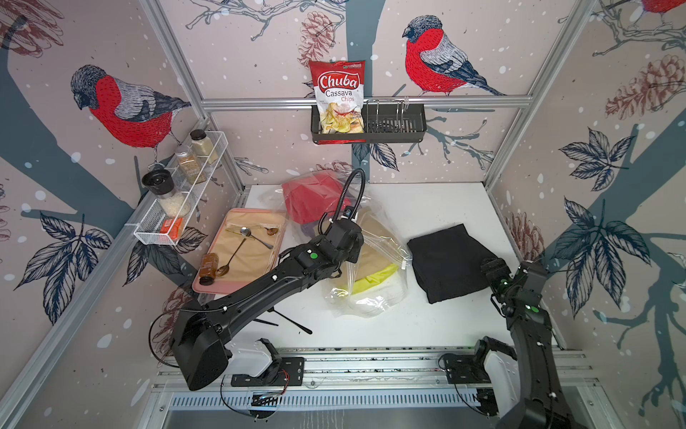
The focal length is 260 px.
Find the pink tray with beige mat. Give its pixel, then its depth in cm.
(247, 243), 102.7 cm
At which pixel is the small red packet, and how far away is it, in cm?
(171, 228), 64.1 cm
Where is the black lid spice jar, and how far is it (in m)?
(160, 182), 0.648 m
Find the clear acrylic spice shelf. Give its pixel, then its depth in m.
(165, 224), 0.686 m
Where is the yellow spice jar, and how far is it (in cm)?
(202, 146), 81.8 cm
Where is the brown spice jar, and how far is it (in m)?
(193, 171), 0.770 m
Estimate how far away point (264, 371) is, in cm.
62.9
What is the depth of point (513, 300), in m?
0.61
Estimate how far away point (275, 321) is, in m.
0.84
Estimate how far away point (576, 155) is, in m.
0.78
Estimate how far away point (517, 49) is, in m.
0.85
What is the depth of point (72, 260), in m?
0.53
